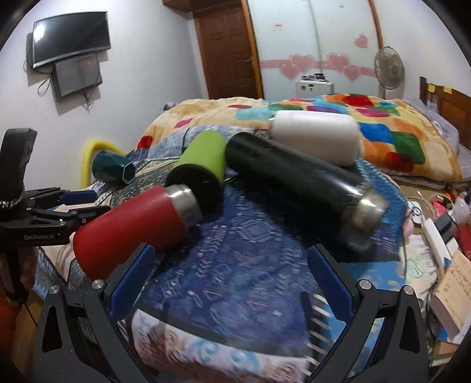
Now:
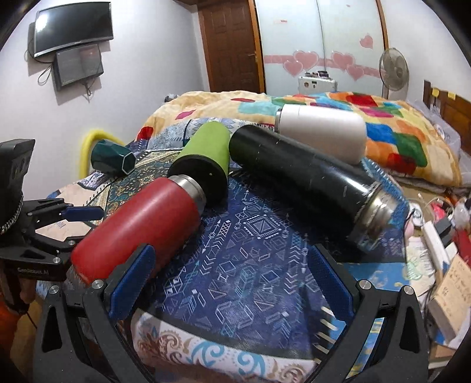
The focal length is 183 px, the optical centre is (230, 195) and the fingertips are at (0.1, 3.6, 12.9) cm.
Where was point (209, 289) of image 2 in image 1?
[205, 290]
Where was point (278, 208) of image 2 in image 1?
[272, 212]
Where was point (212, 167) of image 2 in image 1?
[206, 175]
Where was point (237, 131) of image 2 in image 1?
[232, 139]
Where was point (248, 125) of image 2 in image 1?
[242, 132]
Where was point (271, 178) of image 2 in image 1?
[264, 184]
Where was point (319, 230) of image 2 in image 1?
[312, 232]
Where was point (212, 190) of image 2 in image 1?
[206, 197]
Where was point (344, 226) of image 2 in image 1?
[335, 227]
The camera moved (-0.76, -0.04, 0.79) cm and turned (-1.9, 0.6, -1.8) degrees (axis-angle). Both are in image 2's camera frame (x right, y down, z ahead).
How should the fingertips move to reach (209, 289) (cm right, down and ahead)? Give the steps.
Same point in image 1: (205, 290)
Lens distortion: too large to triangulate
Depth by eye ~ 12.3 cm
Right of the camera ~ -1.5 cm
Down from the camera ~ 7.0 cm
From the fingertips = (right, down, depth) - fingertips = (-1.5, 7.0, 12.3) - (0.1, 3.6, 12.9) = (-1.6, 3.4, -0.6) cm
Between the fingers? no
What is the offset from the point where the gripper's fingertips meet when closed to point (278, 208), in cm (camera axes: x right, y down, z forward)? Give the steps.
Same point in image 1: (272, 212)
Lens distortion: small
Without the rotation = (272, 212) rotated by (1.9, -0.6, 1.8) degrees = (269, 207)
Parallax in x = 269 - 278 = -9 px, too small to triangulate
Depth by eye ~ 18.7 cm
Right of the camera ~ 5.1 cm
Down from the camera ~ 1.3 cm
From the fingertips = (right, down, depth) - fingertips = (5.1, 1.3, 18.7) - (0.1, 3.6, 12.9) = (5.0, -2.3, 5.8) cm
Between the fingers? no
